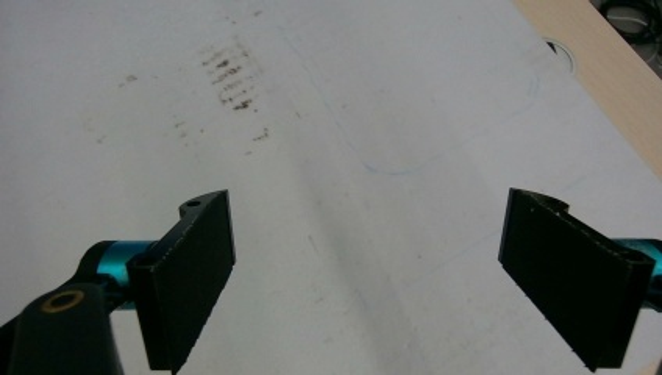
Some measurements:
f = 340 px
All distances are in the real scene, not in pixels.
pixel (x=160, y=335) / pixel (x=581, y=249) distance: 3.4 inches
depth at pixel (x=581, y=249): 2.8 inches
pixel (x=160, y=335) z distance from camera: 2.6 inches
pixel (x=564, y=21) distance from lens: 13.0 inches
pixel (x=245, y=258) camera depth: 9.8 inches
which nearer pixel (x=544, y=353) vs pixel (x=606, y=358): pixel (x=606, y=358)
